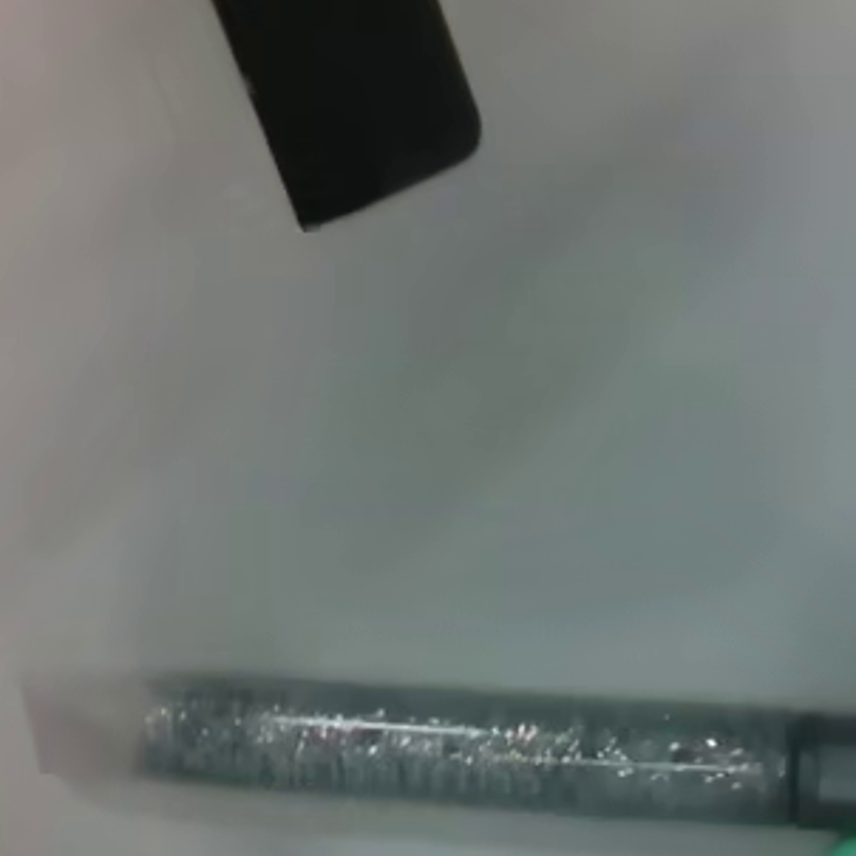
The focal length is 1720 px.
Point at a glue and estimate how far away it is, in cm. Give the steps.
Position in the image: (559, 755)
Opposite edges: (562, 814), (570, 695)
Apparent size = √((570 - 562)² + (814 - 695)²) = 119 px
True size ≈ 1.4 cm
Depth = focal length × true size / apparent size = 1720 × 1.4 / 119 = 20.2 cm
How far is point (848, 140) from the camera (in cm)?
20.8
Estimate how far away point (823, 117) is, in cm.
20.9
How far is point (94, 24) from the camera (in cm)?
23.4
